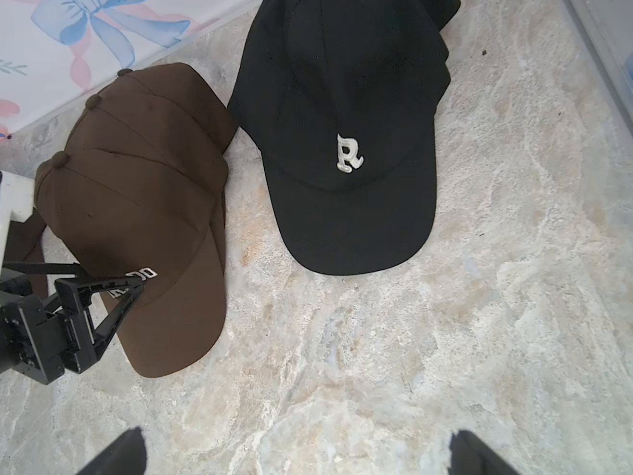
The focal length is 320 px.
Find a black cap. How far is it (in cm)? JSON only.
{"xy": [343, 72], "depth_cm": 24.5}
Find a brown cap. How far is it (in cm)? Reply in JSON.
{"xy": [128, 193], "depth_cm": 28.7}
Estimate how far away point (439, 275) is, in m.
0.324
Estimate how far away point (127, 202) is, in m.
0.285
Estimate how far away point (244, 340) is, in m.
0.367
